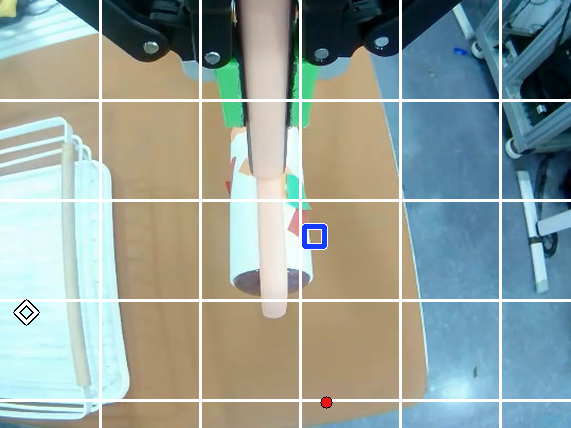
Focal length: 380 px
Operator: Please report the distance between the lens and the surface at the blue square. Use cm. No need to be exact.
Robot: Depth: 47cm.
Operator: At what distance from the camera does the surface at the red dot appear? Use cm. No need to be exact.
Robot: I'd estimate 43cm.
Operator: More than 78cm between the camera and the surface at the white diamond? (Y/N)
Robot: N
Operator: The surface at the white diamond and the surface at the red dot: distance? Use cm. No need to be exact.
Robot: Just about 41cm.
